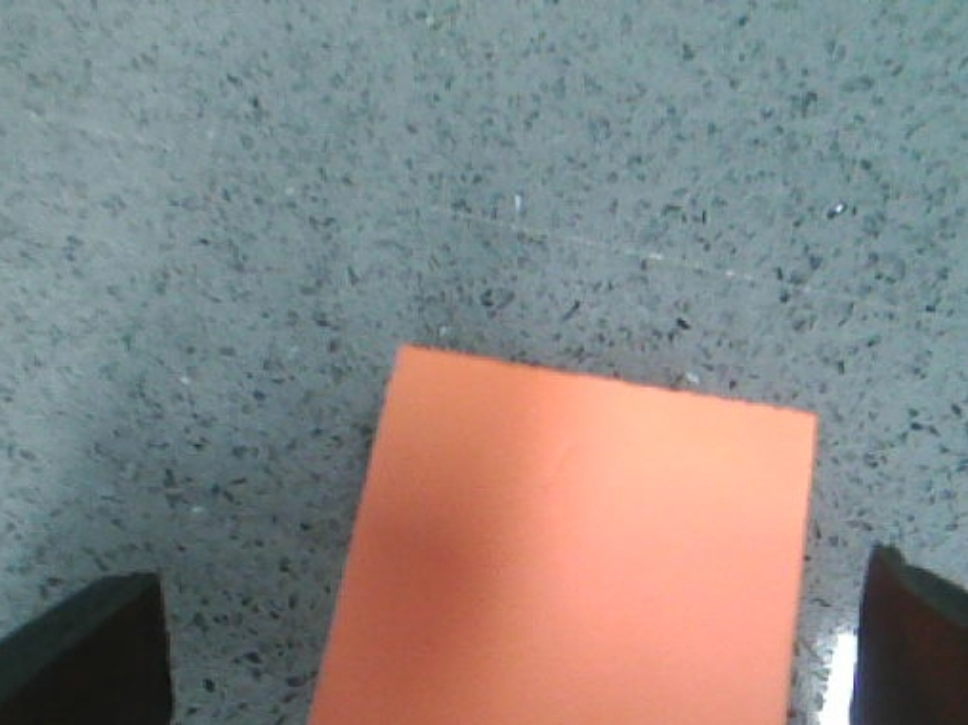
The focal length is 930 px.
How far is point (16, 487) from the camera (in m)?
0.199
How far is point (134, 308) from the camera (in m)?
0.206
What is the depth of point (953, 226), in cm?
19.3
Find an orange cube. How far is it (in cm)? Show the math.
Position in the image: (554, 668)
Opposite edges: (349, 557), (791, 654)
Size in the image = sqrt((791 - 349)^2 + (654 - 557)^2) = 453 px
Physical size: about 5.9 cm
Depth = focal length * physical size / size in the image = 930 * 5.9 / 453 = 12.1 cm
